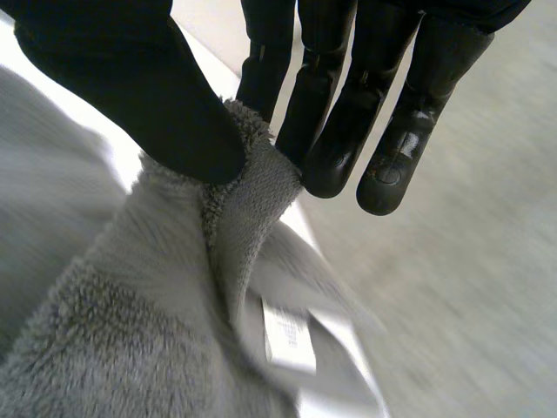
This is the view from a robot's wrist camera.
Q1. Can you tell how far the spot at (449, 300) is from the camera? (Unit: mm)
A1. 543mm

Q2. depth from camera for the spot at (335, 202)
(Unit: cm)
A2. 68.6cm

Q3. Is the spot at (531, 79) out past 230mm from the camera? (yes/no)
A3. Yes

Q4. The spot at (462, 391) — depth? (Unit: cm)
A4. 50.6cm

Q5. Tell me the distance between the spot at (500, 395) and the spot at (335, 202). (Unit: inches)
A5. 15.6in

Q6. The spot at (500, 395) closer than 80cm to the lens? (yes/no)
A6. Yes

